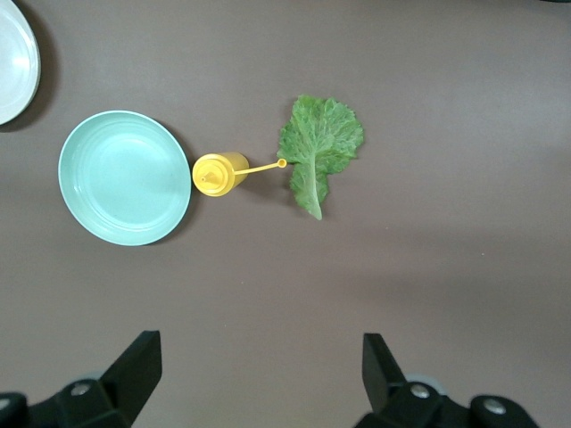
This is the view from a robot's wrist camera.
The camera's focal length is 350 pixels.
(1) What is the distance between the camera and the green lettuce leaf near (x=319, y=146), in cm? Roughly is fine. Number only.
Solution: 49
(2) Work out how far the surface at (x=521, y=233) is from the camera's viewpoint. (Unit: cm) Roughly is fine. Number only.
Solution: 52
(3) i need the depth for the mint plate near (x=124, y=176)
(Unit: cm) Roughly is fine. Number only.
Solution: 52
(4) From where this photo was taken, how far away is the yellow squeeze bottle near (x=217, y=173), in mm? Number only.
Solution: 371
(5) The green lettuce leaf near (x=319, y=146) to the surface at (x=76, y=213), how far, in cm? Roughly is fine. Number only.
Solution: 38
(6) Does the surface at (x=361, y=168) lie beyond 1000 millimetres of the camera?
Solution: no
